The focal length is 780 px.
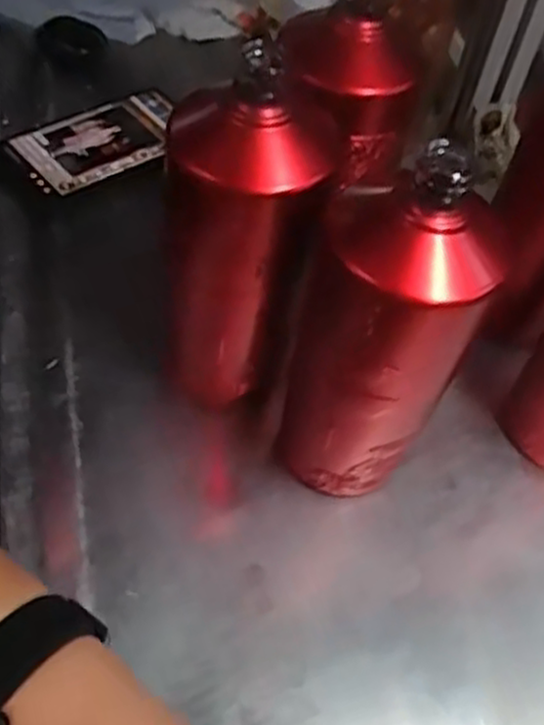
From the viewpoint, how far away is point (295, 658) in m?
0.394

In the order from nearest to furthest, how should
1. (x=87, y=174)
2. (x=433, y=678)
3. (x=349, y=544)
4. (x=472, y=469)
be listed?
1. (x=433, y=678)
2. (x=349, y=544)
3. (x=472, y=469)
4. (x=87, y=174)

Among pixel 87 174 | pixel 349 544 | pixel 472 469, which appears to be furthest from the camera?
pixel 87 174

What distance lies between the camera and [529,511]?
47.9cm

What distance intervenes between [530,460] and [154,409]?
24.3cm

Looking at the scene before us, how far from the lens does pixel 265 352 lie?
1.494 feet

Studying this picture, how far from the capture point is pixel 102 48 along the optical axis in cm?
72.3

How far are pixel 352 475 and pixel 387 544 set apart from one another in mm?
49

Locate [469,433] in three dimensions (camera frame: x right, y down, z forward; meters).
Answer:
(0.128, 0.046, 0.508)

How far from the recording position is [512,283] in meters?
0.515

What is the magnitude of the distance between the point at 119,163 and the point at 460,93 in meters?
0.302

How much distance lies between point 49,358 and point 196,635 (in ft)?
0.670

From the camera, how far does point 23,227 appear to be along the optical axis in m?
0.531

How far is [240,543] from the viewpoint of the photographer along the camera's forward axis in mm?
435

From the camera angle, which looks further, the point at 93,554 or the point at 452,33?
the point at 452,33

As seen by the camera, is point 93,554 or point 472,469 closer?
point 93,554

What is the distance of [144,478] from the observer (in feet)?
1.498

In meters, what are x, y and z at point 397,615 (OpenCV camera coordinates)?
(0.068, 0.138, 0.422)

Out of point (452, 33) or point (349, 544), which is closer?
point (349, 544)

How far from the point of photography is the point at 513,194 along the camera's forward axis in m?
0.509

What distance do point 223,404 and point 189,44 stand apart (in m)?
0.444

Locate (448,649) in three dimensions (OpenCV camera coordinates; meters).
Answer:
(0.095, 0.154, 0.414)

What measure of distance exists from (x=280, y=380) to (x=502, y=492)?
0.158 meters
